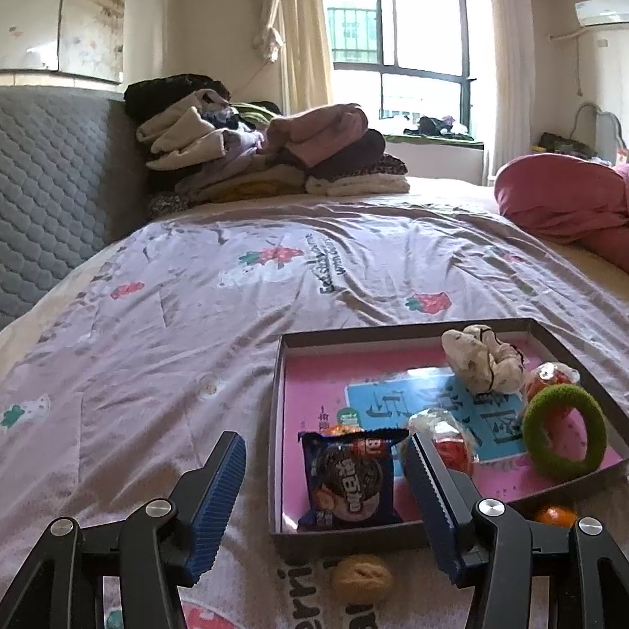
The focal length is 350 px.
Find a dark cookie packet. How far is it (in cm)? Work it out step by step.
Position in the image: (351, 468)
Edge pixels: (306, 478), (393, 480)
Size in the image = √((393 − 306)² + (480 − 478)²) = 87 px
True size ≈ 5.3 cm
Depth = focal length × true size / size in the image = 350 × 5.3 / 87 = 21.3 cm
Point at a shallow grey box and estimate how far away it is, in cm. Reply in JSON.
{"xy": [304, 544], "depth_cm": 18.3}
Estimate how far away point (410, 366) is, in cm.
35.8
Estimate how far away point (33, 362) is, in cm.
34.9
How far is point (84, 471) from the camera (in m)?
0.235
